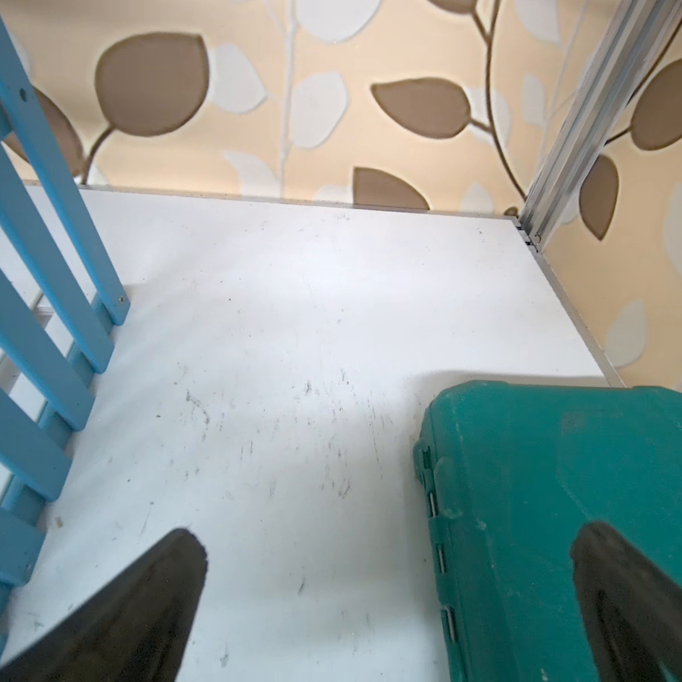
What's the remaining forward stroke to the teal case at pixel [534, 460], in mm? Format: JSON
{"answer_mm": 91}
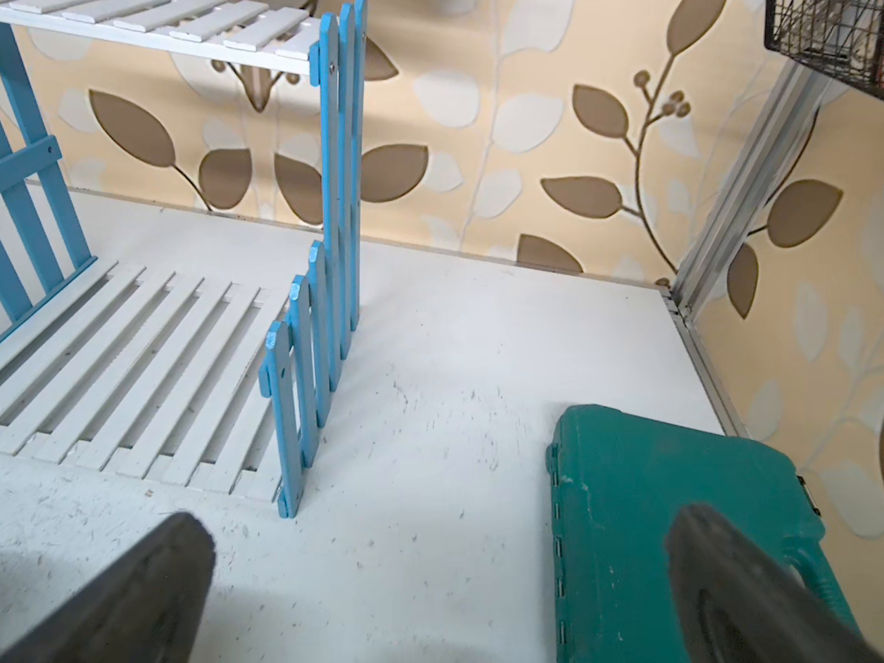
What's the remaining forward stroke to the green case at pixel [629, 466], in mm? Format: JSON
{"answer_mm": 198}
